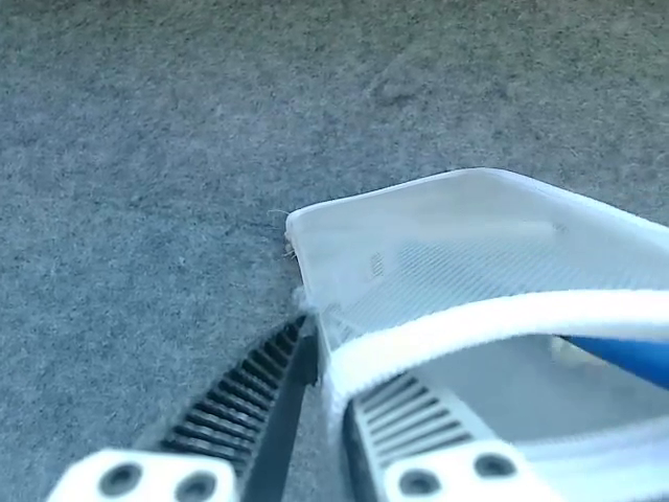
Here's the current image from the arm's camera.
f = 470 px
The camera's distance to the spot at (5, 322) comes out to 30.8 centimeters.
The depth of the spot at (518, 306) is 10.0 centimeters.
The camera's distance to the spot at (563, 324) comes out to 9.9 centimeters.
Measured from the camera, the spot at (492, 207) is 26.4 centimeters away.
